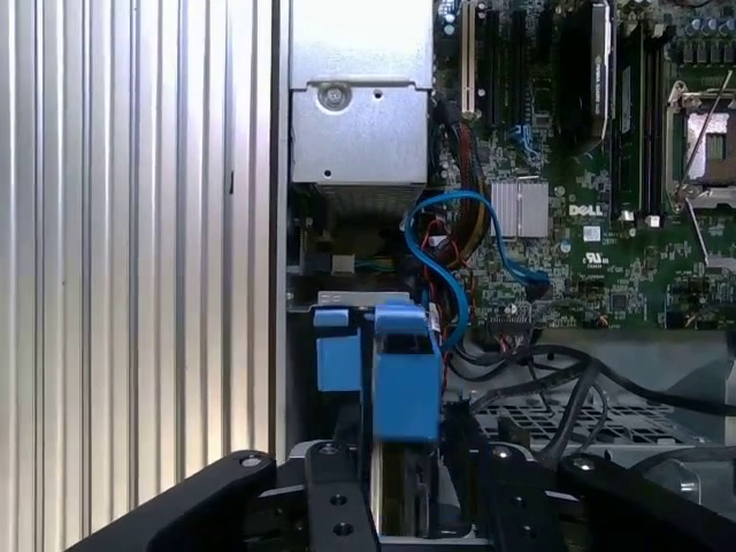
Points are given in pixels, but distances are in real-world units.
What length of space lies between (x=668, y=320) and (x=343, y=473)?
0.354 metres

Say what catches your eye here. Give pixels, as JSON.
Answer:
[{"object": "blue cable", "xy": [427, 257]}]

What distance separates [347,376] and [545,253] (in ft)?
0.696

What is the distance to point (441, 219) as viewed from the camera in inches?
12.59

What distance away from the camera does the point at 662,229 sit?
354 mm

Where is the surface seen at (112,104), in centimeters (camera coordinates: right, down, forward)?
(-21.2, -14.8, 37.4)

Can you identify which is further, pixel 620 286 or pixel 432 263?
pixel 620 286

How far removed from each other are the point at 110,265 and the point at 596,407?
0.410 m

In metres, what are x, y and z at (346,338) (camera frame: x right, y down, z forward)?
(-0.010, 0.027, 0.219)

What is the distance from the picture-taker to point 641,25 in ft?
1.084

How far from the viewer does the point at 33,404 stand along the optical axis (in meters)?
0.374

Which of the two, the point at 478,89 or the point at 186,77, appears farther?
the point at 186,77

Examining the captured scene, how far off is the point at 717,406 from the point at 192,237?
39.0 centimetres

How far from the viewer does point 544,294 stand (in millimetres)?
355

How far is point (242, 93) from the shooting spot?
377 mm

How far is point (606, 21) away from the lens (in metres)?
0.283

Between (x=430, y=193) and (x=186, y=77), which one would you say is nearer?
(x=430, y=193)

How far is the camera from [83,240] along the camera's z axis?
374 millimetres
